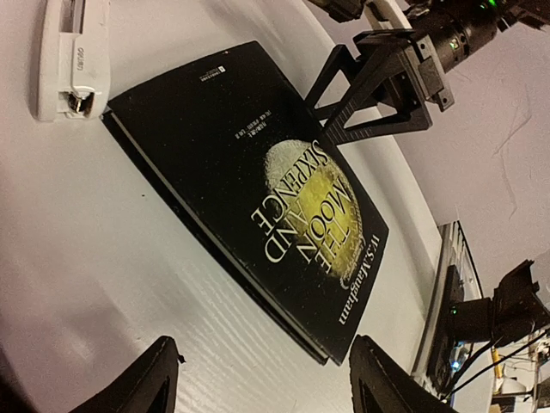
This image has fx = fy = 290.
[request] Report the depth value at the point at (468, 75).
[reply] 32.1 cm
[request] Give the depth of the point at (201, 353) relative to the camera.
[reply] 13.9 cm
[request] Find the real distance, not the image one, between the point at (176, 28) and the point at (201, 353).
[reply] 22.3 cm
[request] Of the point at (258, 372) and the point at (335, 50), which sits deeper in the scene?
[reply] the point at (335, 50)
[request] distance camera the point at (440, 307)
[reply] 33.6 cm
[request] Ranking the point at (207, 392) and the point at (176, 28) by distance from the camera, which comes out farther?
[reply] the point at (176, 28)
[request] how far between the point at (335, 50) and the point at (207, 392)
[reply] 27.3 cm
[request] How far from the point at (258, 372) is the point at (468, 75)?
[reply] 43.7 cm
